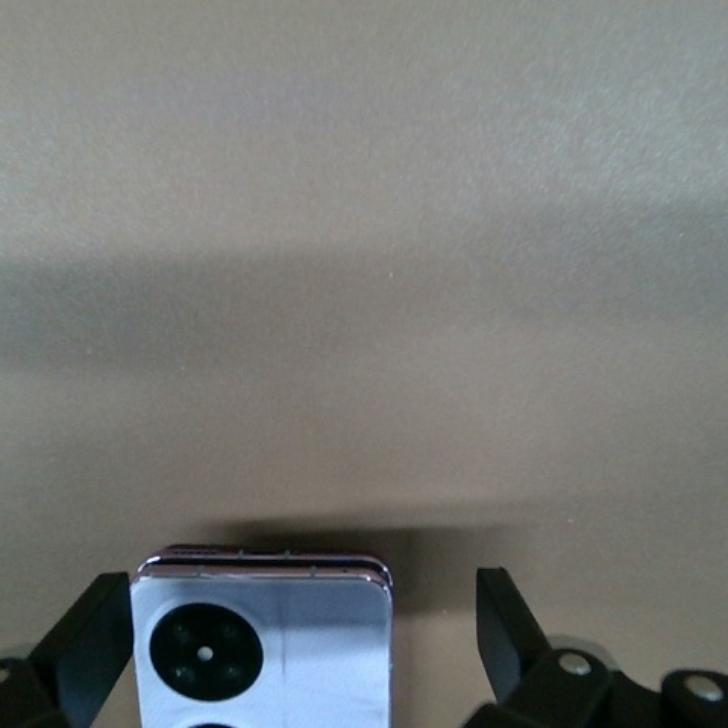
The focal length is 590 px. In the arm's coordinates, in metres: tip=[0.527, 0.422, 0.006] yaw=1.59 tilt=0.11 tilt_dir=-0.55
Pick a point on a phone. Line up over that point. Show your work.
Phone: pixel (254, 637)
Where the gripper would land: (304, 580)
Offset right in the picture ≈ -0.012 m
Offset up in the picture ≈ -0.009 m
Picture right, in the arm's axes = (cos(yaw), sin(yaw)) = (cos(1.59), sin(1.59)) = (-0.019, 1.000)
Picture up, in the arm's axes = (-sin(yaw), cos(yaw)) = (-1.000, -0.019)
Move = offset right · picture right + offset up · picture up = -0.012 · (-0.019, 1.000) + (-0.009) · (-1.000, -0.019) = (0.009, -0.012) m
New position = tip + move = (0.527, 0.422) + (0.009, -0.012) = (0.536, 0.410) m
Distance to move = √(0.009² + (-0.012)²) = 0.015 m
Already lined up (within 0.02 m)? 0.015 < 0.02, so yes
